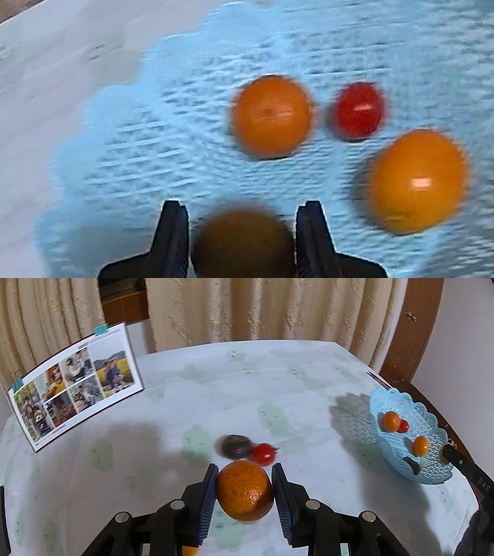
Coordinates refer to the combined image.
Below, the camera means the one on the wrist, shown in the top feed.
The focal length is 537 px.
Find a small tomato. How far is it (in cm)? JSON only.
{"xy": [359, 111], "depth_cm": 23.5}
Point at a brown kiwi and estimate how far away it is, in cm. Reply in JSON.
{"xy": [245, 273], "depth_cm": 11.0}
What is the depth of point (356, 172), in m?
0.231
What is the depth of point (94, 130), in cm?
24.6
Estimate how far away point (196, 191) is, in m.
0.252
